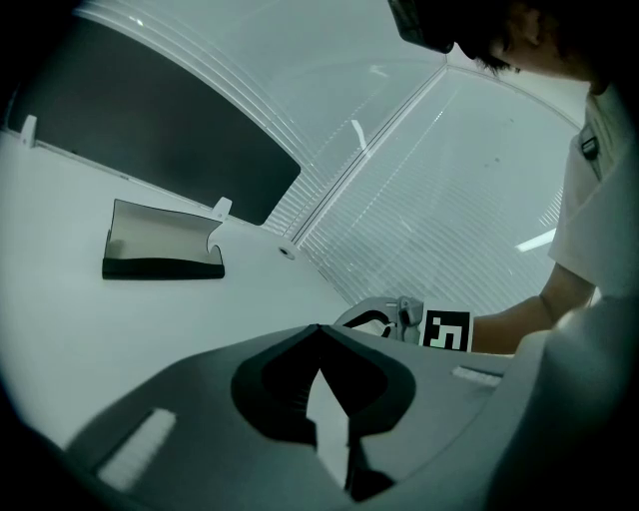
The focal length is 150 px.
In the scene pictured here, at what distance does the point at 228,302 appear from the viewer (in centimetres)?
19.8

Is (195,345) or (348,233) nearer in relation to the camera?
(195,345)

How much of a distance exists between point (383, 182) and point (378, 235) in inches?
8.71

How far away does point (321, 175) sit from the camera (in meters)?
0.525

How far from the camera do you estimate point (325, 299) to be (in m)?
0.415

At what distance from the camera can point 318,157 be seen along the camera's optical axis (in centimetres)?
46.1

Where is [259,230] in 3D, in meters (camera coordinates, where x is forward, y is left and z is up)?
(0.481, 0.204, 0.084)

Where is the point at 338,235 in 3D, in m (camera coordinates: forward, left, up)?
(0.591, -0.075, 0.079)

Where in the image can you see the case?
(160, 250)

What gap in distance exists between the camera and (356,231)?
0.560m

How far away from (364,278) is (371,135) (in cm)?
59.5

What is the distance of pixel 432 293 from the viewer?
400 millimetres

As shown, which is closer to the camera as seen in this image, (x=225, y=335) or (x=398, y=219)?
(x=225, y=335)

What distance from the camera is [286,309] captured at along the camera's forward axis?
0.278 metres

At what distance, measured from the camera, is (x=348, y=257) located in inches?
21.91

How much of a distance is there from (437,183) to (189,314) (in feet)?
2.395

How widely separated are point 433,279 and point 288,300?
1.437ft

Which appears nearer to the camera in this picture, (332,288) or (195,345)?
(195,345)
